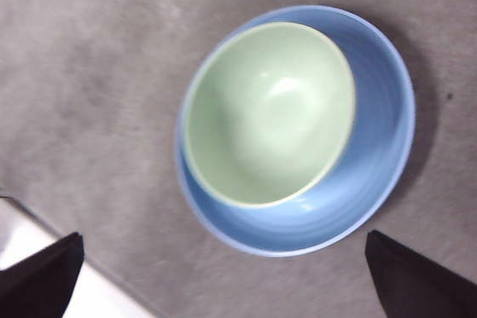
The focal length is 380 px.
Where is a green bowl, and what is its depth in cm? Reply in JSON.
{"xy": [270, 112], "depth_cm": 33.2}
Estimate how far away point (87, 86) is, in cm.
48.8
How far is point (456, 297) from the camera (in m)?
0.081
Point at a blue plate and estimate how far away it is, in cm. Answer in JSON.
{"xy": [305, 224], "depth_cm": 29.8}
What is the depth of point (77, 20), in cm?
52.9
